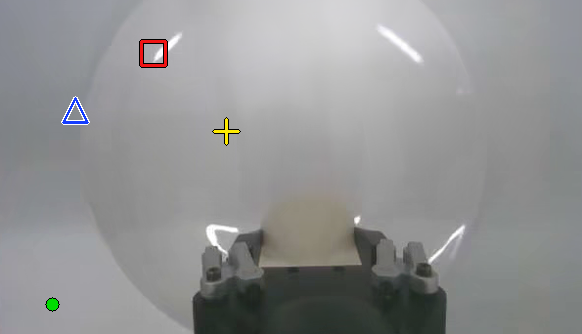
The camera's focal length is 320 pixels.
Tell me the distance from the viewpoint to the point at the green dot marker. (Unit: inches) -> 10.7
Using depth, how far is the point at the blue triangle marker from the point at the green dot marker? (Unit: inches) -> 6.4
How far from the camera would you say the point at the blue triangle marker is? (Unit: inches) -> 10.6
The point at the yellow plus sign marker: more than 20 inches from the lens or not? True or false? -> False
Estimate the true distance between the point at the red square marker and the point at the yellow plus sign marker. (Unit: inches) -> 3.2
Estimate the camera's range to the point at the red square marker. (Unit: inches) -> 9.9
